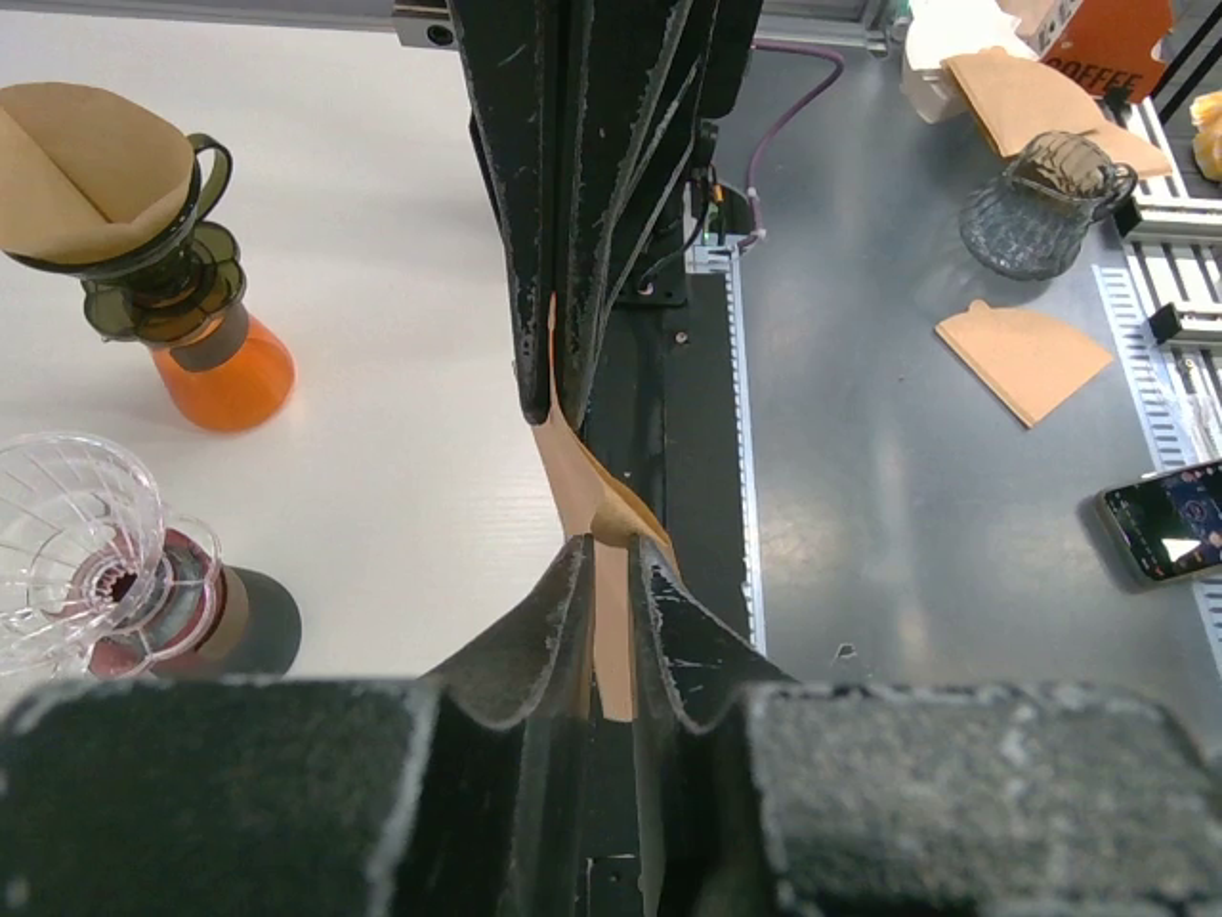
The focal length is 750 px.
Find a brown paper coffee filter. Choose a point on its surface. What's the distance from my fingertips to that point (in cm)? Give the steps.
Where the fingertips would meet: at (608, 552), depth ≈ 14.9 cm
Brown paper coffee filter: at (96, 172), depth ≈ 40.3 cm
Ahead = object depth - fingertip depth = 40.3 - 14.9 = 25.4 cm
Right of the fingertips ≈ -28.3 cm
Down from the fingertips ≈ -17.6 cm
Total distance = √(ahead² + right² + down²) = √(25.4² + (-28.3)² + (-17.6)²) = 41.9 cm
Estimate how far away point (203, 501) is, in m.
0.535
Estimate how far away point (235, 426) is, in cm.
55.3
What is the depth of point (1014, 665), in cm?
52.7
